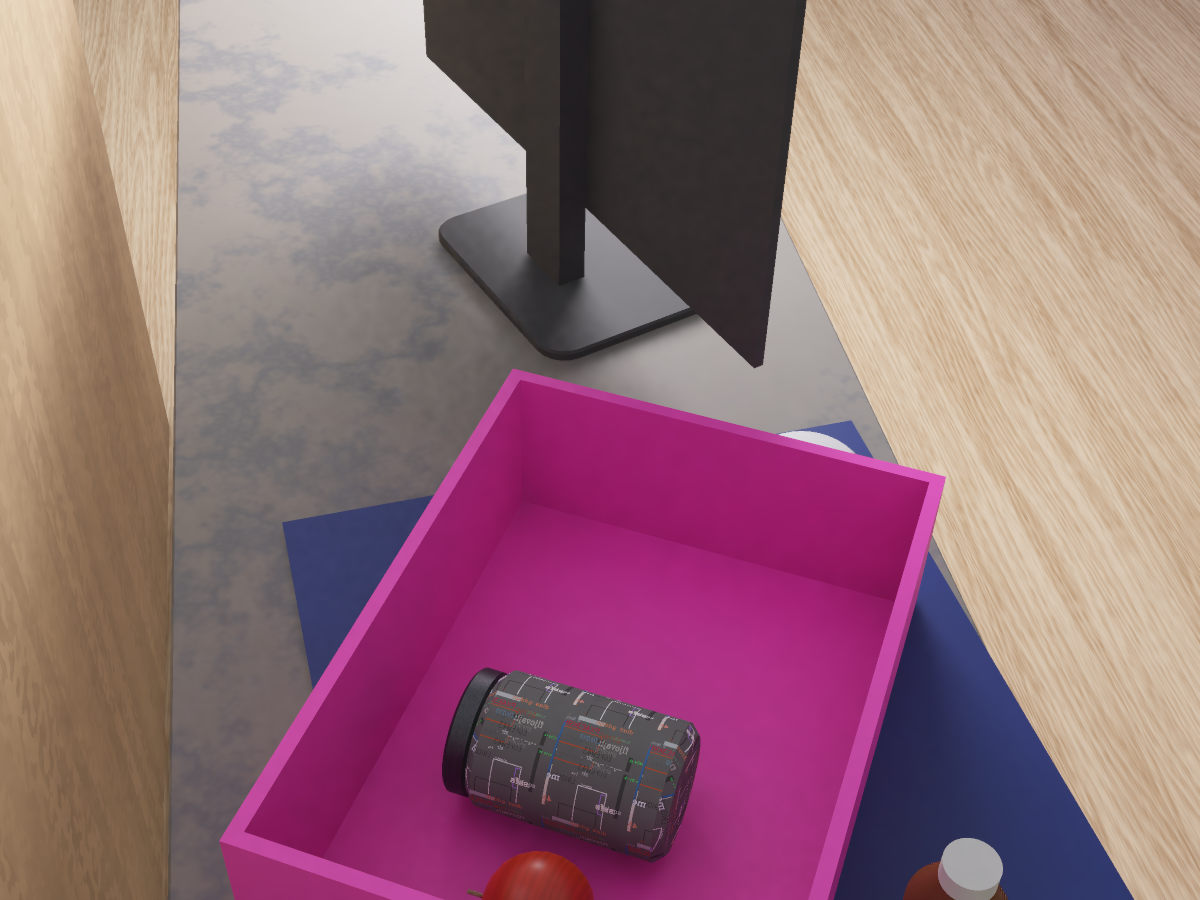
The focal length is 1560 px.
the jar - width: 8.2cm
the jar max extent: 14.5cm
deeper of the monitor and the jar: the monitor
